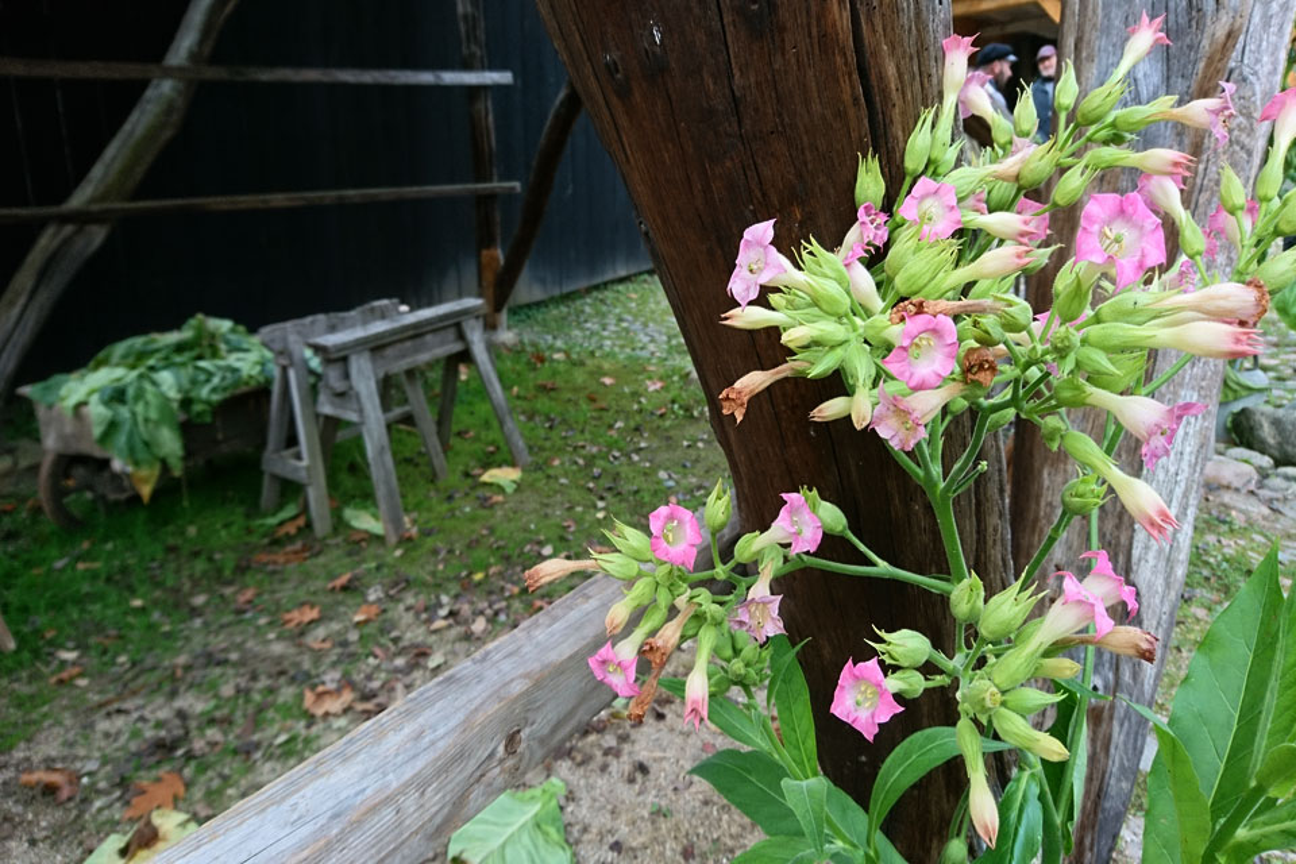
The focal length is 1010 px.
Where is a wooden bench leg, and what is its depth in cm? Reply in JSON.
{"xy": [309, 440], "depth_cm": 365.0}
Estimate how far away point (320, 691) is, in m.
2.92
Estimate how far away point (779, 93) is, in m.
1.25
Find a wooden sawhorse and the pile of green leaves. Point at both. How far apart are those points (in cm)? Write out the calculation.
Wooden sawhorse: pixel (361, 396), depth ≈ 356.3 cm
Pile of green leaves: pixel (159, 388), depth ≈ 347.5 cm
Difference across the image ≈ 66.5 cm
Depth difference = 356.3 − 347.5 = 8.8 cm
Total distance = √(difference across the image² + depth difference²) = √(66.5² + 8.8²) = 67.1 cm
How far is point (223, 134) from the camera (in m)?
4.74
